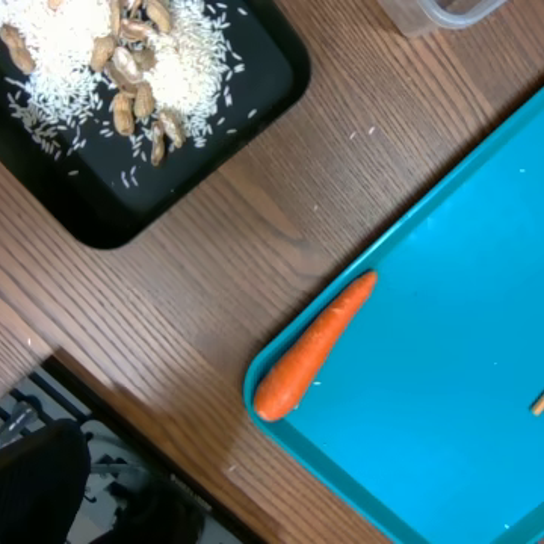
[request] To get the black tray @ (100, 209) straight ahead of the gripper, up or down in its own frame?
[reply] Down
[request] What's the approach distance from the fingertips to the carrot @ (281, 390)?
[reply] Approx. 21 centimetres
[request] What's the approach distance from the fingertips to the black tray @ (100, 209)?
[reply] Approx. 25 centimetres
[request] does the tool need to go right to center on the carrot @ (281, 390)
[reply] No
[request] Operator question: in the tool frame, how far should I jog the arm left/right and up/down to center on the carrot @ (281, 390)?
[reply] 3 centimetres left, 16 centimetres down
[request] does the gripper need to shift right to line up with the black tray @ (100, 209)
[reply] No
